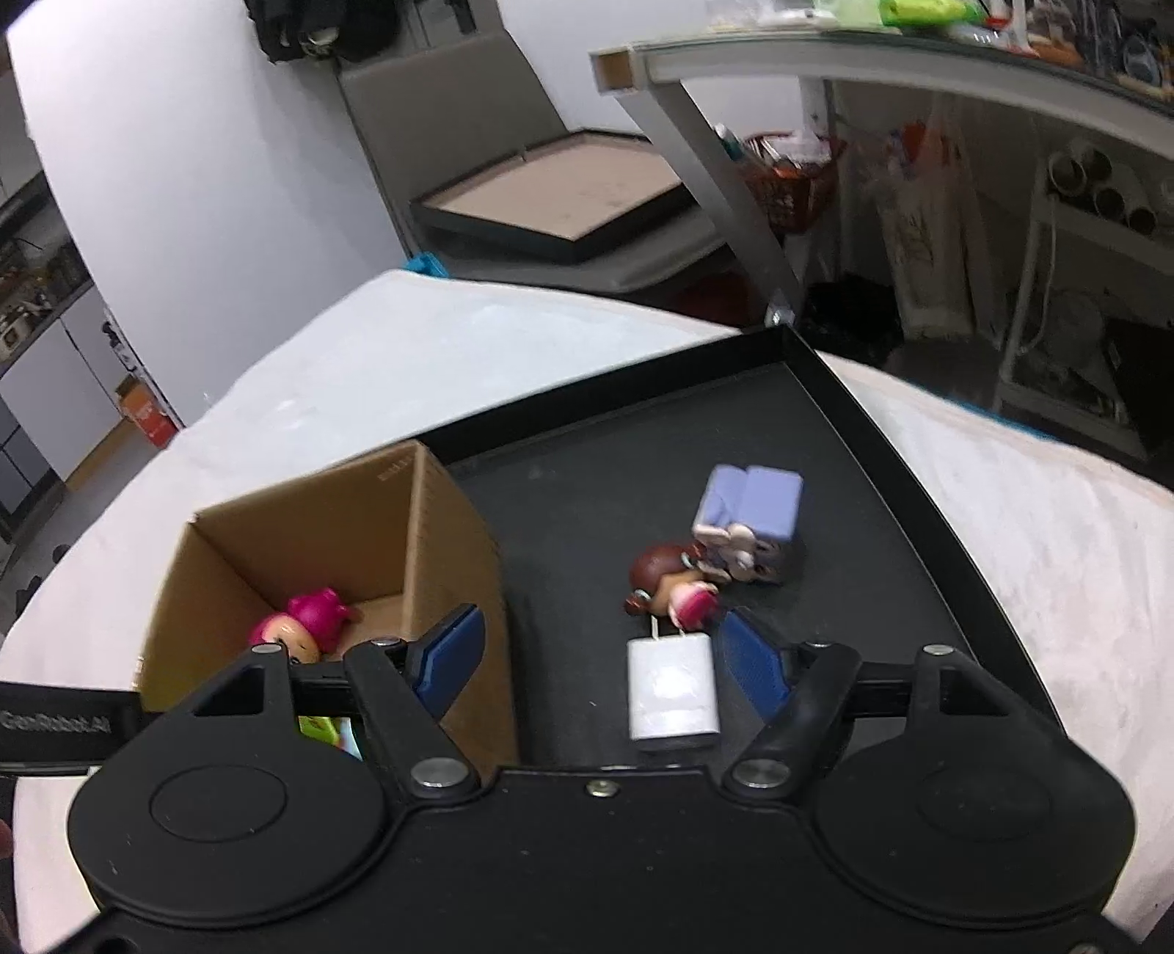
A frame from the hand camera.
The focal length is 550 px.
Q: Would a rightward swipe starting at the pink figurine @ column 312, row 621, as seen by the camera, head toward the lavender cube toy?
A: yes
Q: For a person standing opposite the camera and facing it, which side of the pink figurine is the lavender cube toy on from their point of view, left or right?
A: left
